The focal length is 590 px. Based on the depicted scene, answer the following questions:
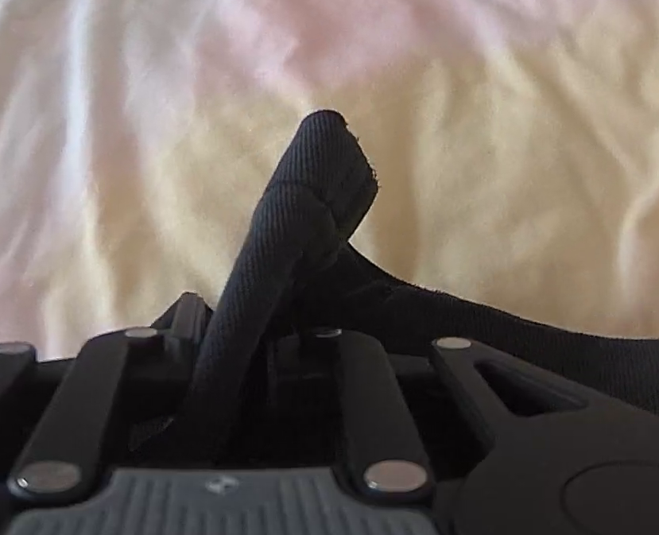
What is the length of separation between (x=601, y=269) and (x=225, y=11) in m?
0.23

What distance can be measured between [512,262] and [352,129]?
87 millimetres

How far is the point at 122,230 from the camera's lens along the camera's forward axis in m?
0.24

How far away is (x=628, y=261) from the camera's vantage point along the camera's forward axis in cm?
18.9

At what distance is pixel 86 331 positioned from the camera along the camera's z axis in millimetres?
212

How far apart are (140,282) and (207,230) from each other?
34 millimetres

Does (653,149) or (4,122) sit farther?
(4,122)

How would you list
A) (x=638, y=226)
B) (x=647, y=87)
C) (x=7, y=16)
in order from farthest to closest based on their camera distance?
(x=7, y=16) > (x=647, y=87) > (x=638, y=226)

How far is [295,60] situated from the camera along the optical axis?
266mm

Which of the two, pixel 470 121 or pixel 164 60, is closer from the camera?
pixel 470 121

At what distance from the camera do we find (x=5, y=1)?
0.35 metres

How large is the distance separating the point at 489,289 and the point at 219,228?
10.4cm

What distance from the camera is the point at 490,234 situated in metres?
0.21

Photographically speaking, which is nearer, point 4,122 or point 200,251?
point 200,251

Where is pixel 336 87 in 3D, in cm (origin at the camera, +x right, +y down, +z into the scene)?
(0.4, -7.8, 25.1)

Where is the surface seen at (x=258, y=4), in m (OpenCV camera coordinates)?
(-0.035, -0.140, 0.294)

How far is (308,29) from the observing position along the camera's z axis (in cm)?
27.5

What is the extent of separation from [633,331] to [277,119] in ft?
0.54

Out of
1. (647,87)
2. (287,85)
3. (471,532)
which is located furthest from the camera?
(287,85)

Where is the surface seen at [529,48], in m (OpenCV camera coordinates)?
(0.094, -0.094, 0.246)

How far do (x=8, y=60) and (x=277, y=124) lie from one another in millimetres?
198

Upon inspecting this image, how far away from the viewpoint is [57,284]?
8.94 inches

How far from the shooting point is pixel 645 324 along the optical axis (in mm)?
176
